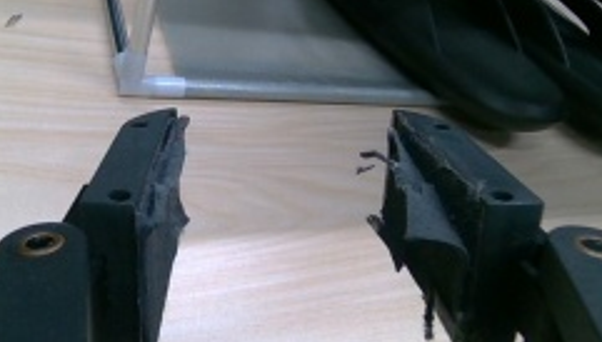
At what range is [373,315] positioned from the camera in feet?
0.773

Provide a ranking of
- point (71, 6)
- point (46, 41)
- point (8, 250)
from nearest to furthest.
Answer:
point (8, 250), point (46, 41), point (71, 6)

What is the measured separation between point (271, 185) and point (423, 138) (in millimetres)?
174

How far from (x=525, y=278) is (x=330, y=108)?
0.863ft

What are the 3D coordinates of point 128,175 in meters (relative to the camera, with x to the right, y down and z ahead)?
(-0.026, 0.001, 0.079)

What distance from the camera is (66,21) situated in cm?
30.3

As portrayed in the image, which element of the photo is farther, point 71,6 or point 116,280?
point 71,6

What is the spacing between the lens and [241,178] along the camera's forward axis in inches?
10.38

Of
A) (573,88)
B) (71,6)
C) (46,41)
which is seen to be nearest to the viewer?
(46,41)

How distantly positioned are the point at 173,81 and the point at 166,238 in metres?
0.209

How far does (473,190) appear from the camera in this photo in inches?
3.16

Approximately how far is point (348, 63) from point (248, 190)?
0.148 metres

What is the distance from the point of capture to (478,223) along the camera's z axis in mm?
78

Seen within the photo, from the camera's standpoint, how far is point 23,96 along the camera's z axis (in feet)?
0.818

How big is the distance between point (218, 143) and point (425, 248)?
203mm

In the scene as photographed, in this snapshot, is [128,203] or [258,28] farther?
[258,28]

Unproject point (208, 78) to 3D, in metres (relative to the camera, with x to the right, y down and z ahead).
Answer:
(-0.051, -0.051, 0.293)

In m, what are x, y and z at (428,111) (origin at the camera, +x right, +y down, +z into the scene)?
(0.084, -0.041, 0.371)

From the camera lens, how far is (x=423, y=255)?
8.5 centimetres

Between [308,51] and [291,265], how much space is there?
0.174 m

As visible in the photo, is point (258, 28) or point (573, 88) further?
point (573, 88)

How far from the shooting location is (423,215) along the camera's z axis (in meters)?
0.087

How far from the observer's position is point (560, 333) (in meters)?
0.071
